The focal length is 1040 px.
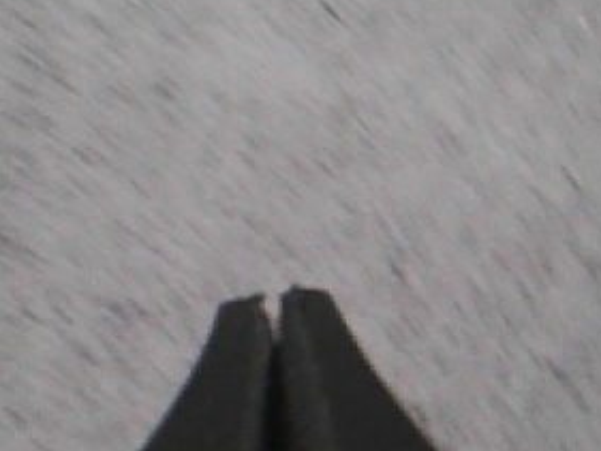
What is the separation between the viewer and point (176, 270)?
0.672 ft

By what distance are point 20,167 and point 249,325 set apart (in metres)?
0.13

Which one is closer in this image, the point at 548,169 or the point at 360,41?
the point at 548,169

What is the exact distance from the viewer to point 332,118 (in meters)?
0.25

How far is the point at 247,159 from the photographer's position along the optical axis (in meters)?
0.23

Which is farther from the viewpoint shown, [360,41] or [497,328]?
[360,41]

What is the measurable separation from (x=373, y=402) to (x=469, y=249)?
13.7 centimetres

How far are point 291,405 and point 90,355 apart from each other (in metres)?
0.10

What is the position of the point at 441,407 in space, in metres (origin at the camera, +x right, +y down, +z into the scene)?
(0.025, 0.032, 0.194)

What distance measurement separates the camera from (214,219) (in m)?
0.22

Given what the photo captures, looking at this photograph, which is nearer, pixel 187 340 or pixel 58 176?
pixel 187 340

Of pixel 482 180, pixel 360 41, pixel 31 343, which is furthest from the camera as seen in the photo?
pixel 360 41

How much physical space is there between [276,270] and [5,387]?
5.7cm

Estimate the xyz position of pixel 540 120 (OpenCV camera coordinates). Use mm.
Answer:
(60, -26, 261)

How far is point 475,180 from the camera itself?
24.1 cm

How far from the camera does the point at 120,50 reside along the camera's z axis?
0.25 meters

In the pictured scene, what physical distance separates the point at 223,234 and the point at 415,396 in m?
0.05

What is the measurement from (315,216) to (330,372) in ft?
0.42

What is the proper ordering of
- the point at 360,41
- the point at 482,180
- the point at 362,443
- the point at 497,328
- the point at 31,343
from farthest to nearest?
the point at 360,41 > the point at 482,180 > the point at 497,328 > the point at 31,343 > the point at 362,443

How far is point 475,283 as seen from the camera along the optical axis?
217 millimetres

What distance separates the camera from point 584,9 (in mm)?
304

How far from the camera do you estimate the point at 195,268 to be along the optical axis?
0.21 metres

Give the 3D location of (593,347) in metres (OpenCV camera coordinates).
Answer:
(0.057, 0.023, 0.211)
